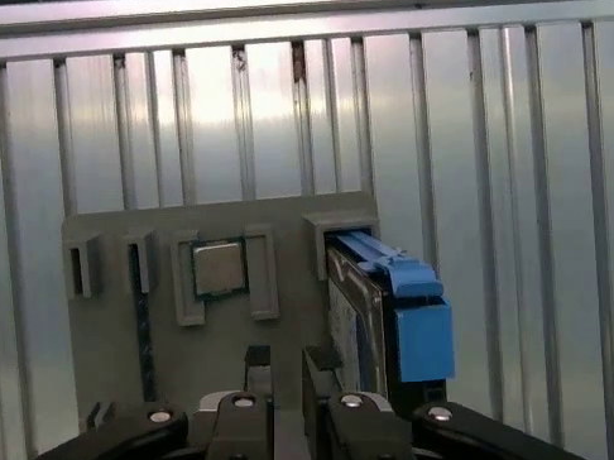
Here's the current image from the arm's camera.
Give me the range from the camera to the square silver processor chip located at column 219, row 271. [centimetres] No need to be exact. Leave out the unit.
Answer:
32
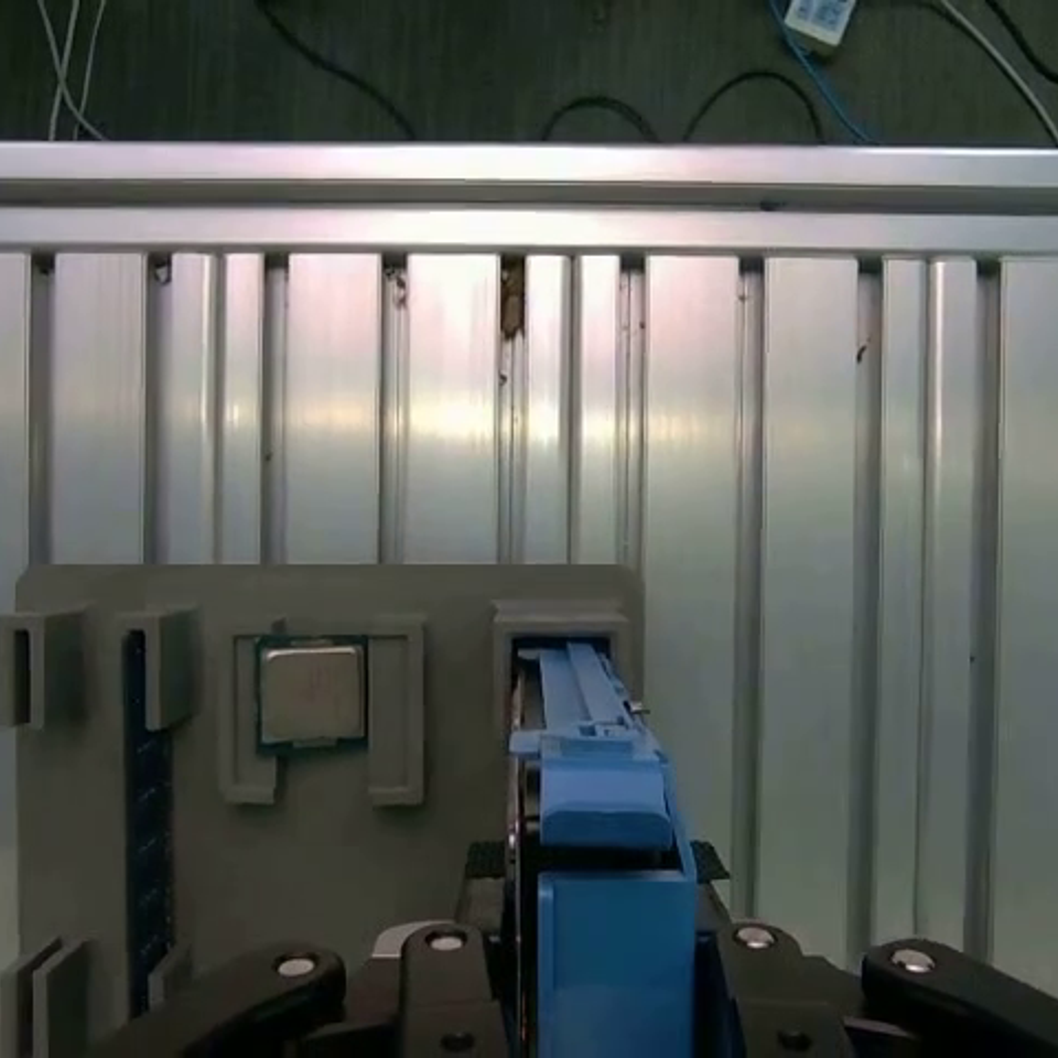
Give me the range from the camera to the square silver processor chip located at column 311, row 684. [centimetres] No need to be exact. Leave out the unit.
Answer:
28
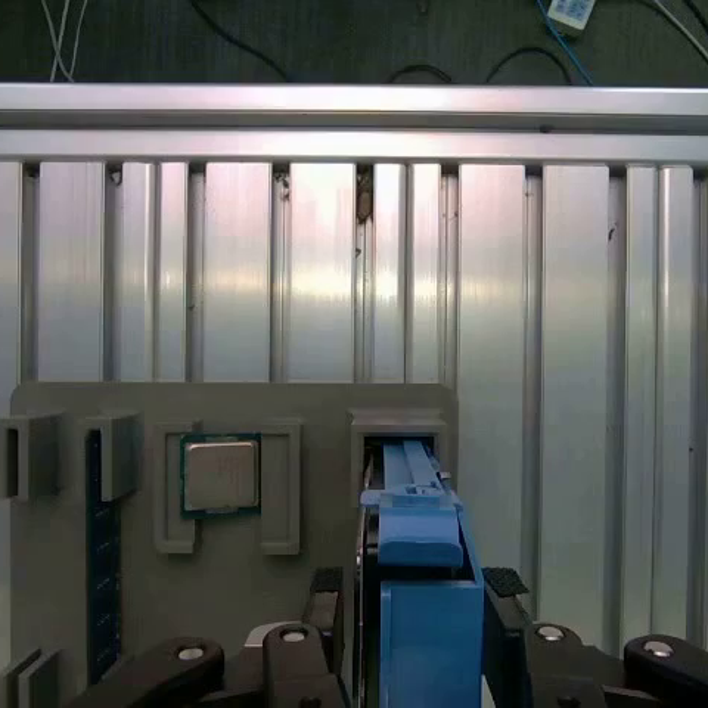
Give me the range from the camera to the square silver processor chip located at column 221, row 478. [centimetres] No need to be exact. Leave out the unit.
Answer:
26
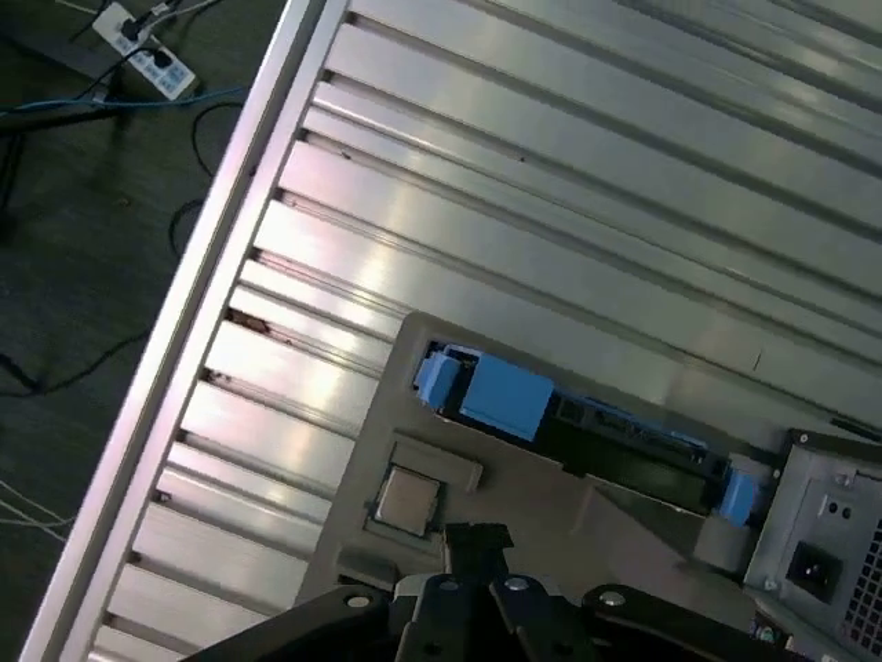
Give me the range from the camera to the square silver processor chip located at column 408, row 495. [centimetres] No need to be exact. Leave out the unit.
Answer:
32
